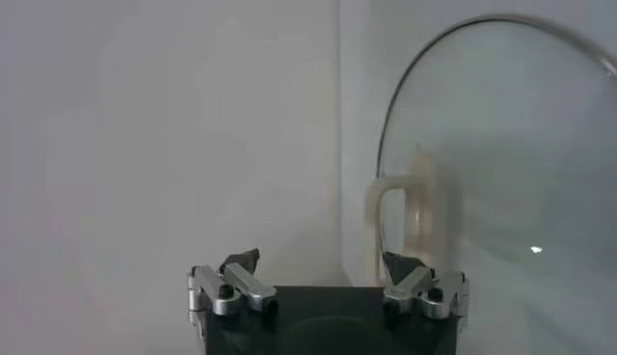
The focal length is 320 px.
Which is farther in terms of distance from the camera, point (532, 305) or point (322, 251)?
point (322, 251)

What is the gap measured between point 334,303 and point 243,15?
0.440 metres

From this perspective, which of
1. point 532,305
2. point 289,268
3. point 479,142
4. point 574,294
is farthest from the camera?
point 289,268

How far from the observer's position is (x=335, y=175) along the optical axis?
542mm

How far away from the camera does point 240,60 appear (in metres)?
0.473

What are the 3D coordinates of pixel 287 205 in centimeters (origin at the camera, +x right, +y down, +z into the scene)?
(-3.8, 4.6, 54.1)

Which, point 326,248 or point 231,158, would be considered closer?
point 231,158

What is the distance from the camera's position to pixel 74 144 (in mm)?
460

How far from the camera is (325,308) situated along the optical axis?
0.151 meters

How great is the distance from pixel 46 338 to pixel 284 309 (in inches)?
23.58

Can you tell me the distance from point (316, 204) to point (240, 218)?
13.1 cm

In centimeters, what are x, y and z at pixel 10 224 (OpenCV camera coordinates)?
(-44.7, 6.7, 46.9)

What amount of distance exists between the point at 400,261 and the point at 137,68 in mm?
448

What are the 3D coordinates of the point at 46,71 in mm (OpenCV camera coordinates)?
(-362, -147, 432)

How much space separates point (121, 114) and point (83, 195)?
0.139 metres

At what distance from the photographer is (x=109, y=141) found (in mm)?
467

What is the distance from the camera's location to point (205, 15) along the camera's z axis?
1.480 ft

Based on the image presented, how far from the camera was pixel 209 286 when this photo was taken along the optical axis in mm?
156

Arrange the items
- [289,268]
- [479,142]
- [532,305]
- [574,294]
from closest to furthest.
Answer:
1. [574,294]
2. [532,305]
3. [479,142]
4. [289,268]

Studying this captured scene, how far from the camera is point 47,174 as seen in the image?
462mm

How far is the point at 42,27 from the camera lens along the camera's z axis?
1.377 feet

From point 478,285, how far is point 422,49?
0.179 metres

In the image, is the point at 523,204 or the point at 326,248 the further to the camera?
the point at 326,248
